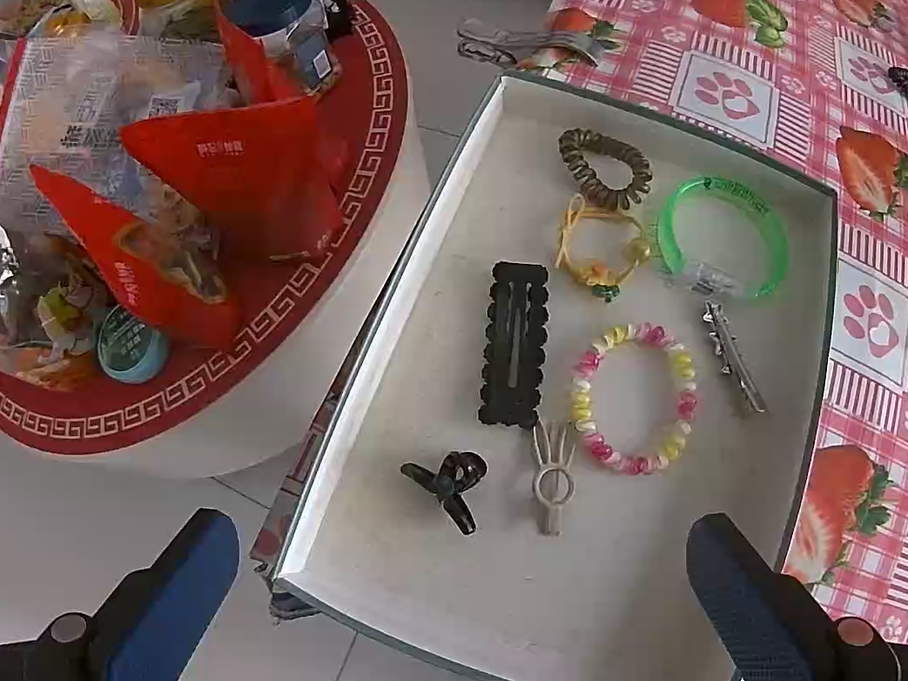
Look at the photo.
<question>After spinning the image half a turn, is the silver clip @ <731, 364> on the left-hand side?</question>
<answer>yes</answer>
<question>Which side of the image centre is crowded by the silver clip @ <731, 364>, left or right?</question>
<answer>right</answer>
